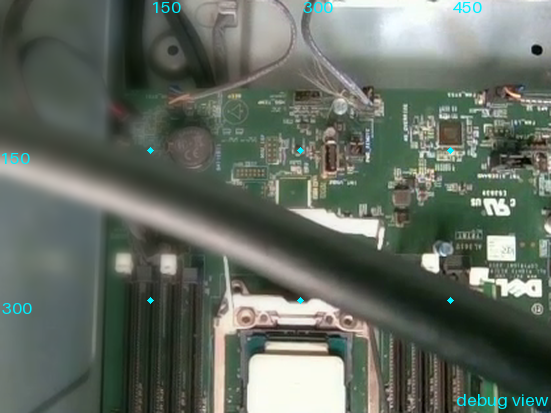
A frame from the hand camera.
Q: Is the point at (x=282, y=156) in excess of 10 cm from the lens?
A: yes
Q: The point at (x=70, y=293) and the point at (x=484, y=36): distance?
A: The point at (x=70, y=293) and the point at (x=484, y=36) sit about 23.3 cm from each other.
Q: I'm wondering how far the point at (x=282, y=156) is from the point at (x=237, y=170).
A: Straight-line distance, the point at (x=237, y=170) to the point at (x=282, y=156): 2.2 cm.
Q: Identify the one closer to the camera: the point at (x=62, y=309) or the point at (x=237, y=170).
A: Of the point at (x=237, y=170) and the point at (x=62, y=309), the one nearer the lens is the point at (x=62, y=309).
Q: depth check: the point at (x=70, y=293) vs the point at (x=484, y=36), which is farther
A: As for the point at (x=70, y=293) and the point at (x=484, y=36), the farther away is the point at (x=484, y=36).
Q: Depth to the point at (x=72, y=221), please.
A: The range from the camera to the point at (x=72, y=221) is 20.9 cm.
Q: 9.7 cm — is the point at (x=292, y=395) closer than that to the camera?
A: no
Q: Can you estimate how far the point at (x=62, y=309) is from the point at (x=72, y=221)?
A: The 3D distance between the point at (x=72, y=221) and the point at (x=62, y=309) comes to 3.5 cm.
